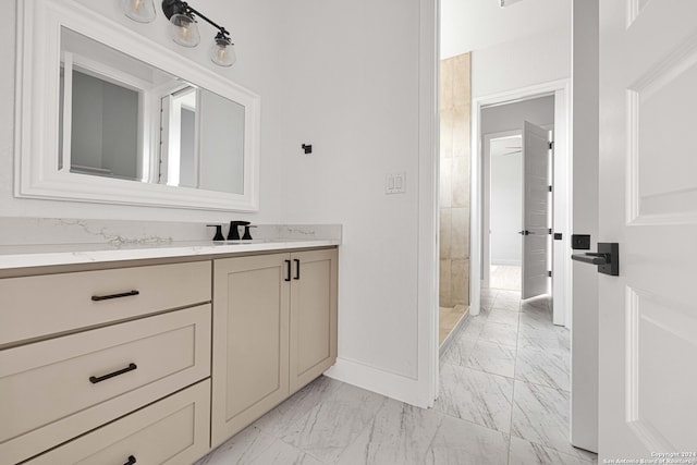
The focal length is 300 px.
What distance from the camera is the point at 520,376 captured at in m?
1.93

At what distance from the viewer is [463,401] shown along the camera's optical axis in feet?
5.41

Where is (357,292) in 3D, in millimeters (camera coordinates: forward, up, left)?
(1850, -375, -58)

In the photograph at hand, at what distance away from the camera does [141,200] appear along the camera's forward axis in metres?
1.40

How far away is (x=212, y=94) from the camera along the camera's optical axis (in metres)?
1.75

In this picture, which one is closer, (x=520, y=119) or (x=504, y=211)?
(x=520, y=119)

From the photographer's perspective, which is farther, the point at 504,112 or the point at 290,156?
the point at 504,112

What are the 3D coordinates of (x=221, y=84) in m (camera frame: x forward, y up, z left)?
(1.78, 0.89, 0.76)

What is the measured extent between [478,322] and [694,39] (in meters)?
3.01

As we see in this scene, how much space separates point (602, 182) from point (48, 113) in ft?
6.05

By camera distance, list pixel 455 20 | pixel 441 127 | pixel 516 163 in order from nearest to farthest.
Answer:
pixel 455 20, pixel 441 127, pixel 516 163

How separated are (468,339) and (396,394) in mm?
1202

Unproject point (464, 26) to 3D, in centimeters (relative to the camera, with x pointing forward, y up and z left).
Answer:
(295, 206, -116)

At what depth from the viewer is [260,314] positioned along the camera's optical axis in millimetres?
1380

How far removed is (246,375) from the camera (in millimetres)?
1306

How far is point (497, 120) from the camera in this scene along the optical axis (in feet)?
15.6

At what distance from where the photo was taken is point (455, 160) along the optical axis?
3.35 metres

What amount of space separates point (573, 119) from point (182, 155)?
75.4 inches

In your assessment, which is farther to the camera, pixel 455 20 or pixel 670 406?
pixel 455 20

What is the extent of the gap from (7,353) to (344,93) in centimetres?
186

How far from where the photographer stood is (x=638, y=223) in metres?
0.56

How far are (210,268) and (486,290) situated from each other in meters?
4.55

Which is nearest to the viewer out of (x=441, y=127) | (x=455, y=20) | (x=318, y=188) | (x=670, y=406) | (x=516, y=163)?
(x=670, y=406)
